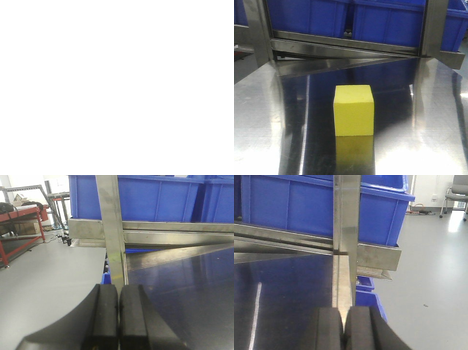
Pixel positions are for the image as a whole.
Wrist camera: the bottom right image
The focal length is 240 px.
What's the length of the vector from point (240, 240) to point (292, 235) in inches? Number only.
5.1
From where this photo was taken, how far away is point (265, 294) in inches? Number only.
16.4
Tell me the distance from the viewpoint to point (321, 334). Report lengths in inches. Number only.
3.6
Point (292, 235) vs point (464, 272), which is nearer the lens?
point (292, 235)
Compute the norm of the vector from point (249, 316) to point (321, 334). Report lengths in inches. Number only.
12.0
Assess if point (240, 240) is at a larger distance from the camera than point (430, 316).
no
the depth at point (249, 316) in inches? Number only.
14.0
